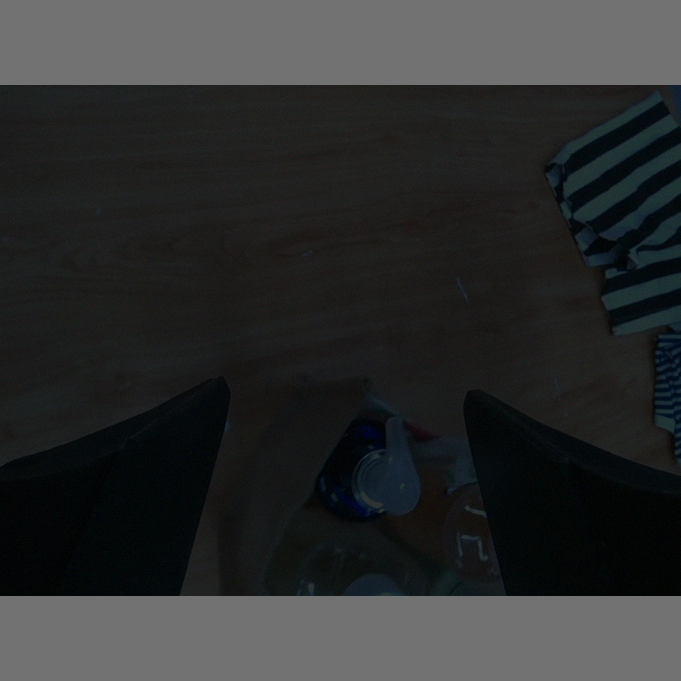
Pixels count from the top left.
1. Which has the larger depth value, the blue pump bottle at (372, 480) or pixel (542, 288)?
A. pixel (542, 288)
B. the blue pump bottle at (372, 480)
A
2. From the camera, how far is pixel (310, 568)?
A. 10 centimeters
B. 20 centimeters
B
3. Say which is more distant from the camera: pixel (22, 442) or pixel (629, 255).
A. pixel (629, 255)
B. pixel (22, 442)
A
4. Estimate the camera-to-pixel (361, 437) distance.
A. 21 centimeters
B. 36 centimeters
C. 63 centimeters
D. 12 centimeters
A
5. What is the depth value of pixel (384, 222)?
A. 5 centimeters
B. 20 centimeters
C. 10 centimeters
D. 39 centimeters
D
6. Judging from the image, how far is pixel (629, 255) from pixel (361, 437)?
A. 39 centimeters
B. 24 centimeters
A
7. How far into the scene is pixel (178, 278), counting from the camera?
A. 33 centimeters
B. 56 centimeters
A
